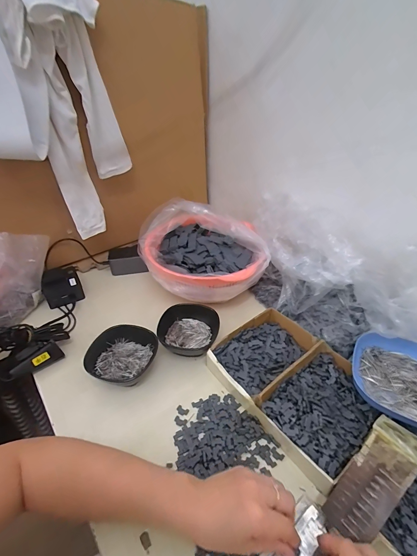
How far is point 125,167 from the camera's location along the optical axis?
0.608 meters

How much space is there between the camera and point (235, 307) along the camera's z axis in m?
0.607

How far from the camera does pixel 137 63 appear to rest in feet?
1.986

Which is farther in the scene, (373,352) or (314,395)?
(373,352)

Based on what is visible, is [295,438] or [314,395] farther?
[314,395]

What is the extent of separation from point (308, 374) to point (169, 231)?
0.410 metres

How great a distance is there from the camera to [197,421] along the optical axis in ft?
1.377

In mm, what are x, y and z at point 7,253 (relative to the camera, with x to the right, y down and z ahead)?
(-384, -48, 546)

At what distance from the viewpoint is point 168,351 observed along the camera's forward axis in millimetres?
503

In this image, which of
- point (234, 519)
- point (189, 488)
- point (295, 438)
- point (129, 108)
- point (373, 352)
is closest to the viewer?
point (234, 519)

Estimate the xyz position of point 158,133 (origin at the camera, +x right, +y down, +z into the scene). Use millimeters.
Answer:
(-148, -431, 830)

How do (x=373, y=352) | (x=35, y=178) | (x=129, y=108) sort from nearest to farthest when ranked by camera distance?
(x=373, y=352) < (x=35, y=178) < (x=129, y=108)

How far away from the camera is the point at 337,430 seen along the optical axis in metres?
0.375

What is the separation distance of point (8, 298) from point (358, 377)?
0.650m

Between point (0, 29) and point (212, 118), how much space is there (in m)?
0.447

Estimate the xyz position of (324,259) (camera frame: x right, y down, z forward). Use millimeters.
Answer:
(201, -33, 481)

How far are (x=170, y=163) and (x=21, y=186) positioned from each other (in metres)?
0.526

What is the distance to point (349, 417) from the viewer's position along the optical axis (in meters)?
0.397

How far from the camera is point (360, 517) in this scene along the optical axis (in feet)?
0.977

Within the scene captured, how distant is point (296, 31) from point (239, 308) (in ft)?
1.908

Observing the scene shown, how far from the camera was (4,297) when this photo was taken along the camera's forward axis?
0.571m

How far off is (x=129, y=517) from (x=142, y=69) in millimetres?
792

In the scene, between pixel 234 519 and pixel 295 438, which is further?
pixel 295 438
